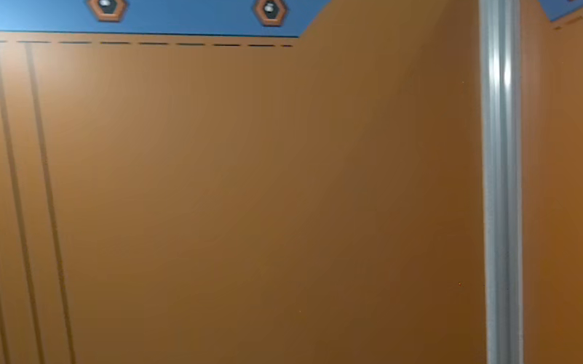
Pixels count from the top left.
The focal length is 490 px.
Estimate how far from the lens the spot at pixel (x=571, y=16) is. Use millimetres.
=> 568 mm
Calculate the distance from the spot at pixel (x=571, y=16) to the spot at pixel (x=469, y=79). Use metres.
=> 0.183 m
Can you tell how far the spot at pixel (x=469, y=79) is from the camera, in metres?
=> 0.729 m
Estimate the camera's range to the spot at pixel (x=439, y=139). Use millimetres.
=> 728 mm
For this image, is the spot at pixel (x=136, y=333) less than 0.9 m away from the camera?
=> yes
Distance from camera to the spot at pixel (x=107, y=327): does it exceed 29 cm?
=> yes
